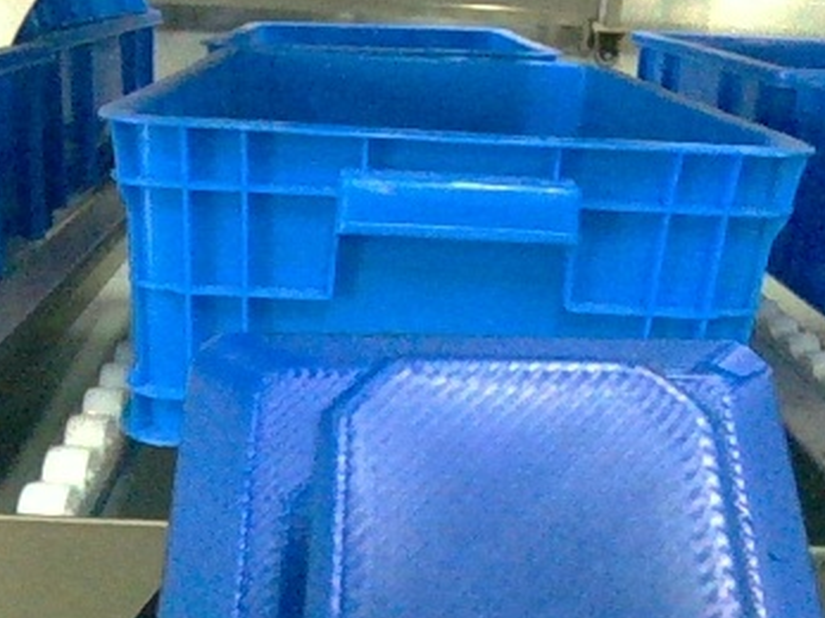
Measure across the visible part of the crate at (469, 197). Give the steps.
Physical size ≈ 30.7 cm
Edge pixels: (132, 259), (789, 139)
Size in the image = √((789 − 132)² + (259 − 139)²) = 668 px
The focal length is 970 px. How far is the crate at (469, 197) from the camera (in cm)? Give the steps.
Distance = focal length × physical size / size in the image = 970 × 30.7 / 668 = 44.6 cm
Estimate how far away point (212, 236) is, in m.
0.428
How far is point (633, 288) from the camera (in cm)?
44.0
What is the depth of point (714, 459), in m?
0.065
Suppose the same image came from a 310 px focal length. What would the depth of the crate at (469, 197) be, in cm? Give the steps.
Distance = focal length × physical size / size in the image = 310 × 30.7 / 668 = 14.2 cm
